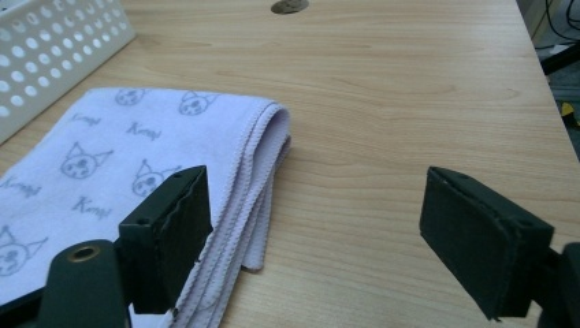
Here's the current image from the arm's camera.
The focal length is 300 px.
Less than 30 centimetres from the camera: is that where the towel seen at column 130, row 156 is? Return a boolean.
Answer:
true
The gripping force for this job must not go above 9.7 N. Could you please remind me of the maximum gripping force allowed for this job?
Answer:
The maximum gripping force allowed is 9.7 N.
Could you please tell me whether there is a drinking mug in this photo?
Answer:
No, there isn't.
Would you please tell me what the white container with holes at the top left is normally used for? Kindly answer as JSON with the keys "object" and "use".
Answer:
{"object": "white basket", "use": "holding and organising small items"}
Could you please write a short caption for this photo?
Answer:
Folded patterned towel between gripper fingers
